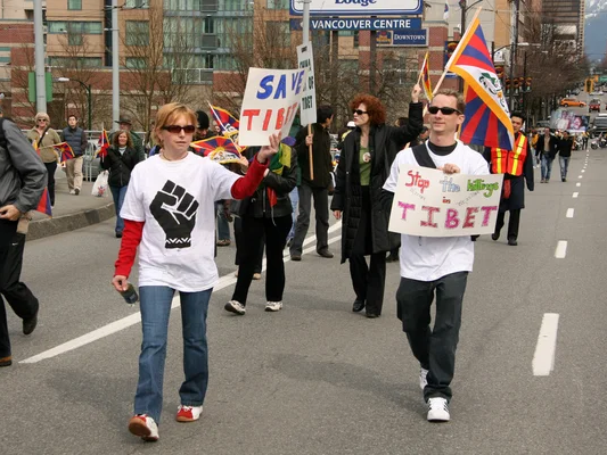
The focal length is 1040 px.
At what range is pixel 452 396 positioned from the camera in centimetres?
627

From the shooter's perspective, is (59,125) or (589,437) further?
(59,125)

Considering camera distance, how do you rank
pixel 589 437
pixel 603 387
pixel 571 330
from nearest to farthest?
pixel 589 437 < pixel 603 387 < pixel 571 330

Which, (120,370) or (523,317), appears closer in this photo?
(120,370)

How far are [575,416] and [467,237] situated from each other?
117 cm

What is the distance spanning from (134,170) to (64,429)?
1.43 m

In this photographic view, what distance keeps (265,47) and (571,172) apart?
15.6 meters

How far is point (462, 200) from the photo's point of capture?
5855mm

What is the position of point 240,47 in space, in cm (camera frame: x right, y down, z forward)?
(-316, -911, 5244)

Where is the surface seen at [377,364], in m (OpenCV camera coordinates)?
(0.51, 0.94, 7.13)

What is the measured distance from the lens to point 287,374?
679cm

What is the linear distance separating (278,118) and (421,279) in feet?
4.04

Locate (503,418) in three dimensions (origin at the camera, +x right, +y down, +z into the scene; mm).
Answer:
(1117, 1063, 5792)

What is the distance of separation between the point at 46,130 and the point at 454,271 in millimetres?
14913

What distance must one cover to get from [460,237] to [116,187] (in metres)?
10.1

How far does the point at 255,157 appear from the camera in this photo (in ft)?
17.3

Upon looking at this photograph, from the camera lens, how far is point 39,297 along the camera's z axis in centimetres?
996

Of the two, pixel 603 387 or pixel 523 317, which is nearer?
pixel 603 387

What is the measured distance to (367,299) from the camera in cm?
899

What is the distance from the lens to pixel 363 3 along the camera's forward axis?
145 feet

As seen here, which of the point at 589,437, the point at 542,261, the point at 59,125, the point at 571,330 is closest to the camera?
the point at 589,437

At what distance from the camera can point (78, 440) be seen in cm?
530

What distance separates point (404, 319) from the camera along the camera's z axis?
5898 millimetres
